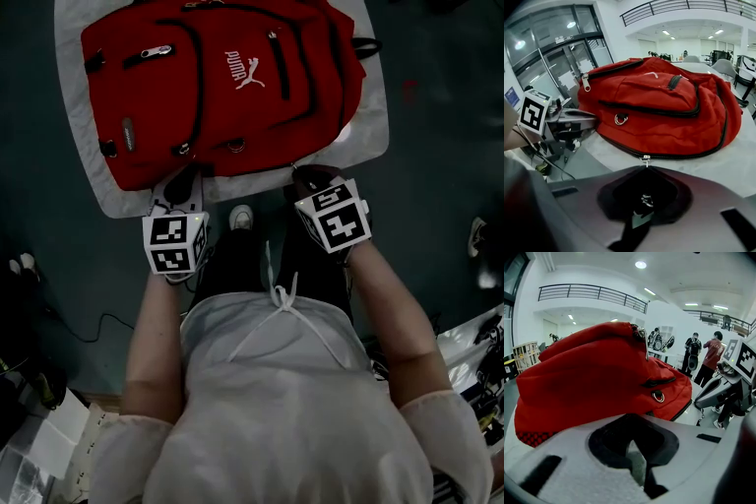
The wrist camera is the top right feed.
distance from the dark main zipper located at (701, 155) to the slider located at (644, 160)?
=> 8.7 cm or so.
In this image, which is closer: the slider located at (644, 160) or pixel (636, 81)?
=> The slider located at (644, 160), it seems.
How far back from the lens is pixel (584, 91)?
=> Roughly 18.7 cm from the viewpoint.
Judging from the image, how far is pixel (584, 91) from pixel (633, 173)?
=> Around 21.6 cm, point to point.
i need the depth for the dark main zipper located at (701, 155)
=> Its depth is about 7.8 cm.
